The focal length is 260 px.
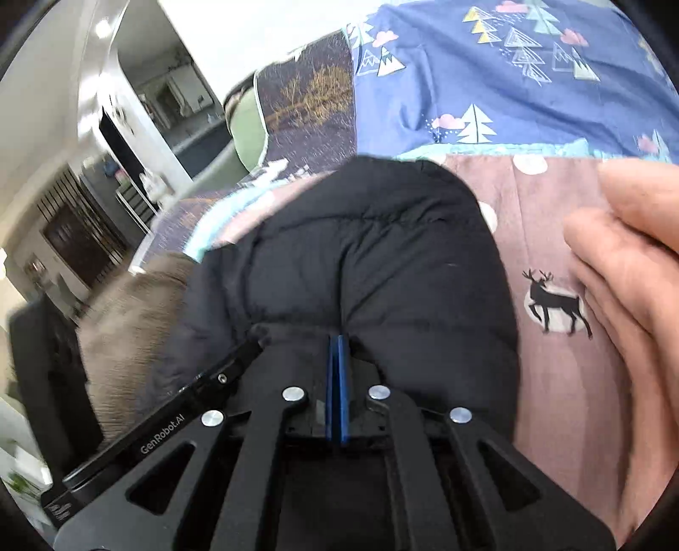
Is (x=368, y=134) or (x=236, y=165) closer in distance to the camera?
(x=368, y=134)

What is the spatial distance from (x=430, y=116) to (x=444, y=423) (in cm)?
67.1

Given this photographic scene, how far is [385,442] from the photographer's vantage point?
0.206ft

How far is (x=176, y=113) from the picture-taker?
2477mm

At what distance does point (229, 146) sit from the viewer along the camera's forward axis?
1.10 meters

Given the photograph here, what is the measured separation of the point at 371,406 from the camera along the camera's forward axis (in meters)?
0.07

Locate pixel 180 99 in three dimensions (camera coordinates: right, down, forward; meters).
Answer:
(-2.130, -2.418, 2.423)

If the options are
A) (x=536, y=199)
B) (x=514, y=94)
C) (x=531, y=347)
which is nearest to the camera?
(x=531, y=347)

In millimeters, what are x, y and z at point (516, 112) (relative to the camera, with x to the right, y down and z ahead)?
(432, -398, 419)

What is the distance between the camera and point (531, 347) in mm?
137

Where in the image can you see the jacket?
(381,254)

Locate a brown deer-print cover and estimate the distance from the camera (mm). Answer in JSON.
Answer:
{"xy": [551, 237], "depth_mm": 226}

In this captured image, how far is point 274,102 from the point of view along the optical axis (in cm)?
81.6

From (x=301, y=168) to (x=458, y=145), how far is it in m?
0.48

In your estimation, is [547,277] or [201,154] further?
[201,154]

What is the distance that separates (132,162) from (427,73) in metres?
3.58

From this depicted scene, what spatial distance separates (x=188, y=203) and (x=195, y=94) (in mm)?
3364

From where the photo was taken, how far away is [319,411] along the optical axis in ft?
0.23

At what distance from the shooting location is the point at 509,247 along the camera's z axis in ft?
0.85
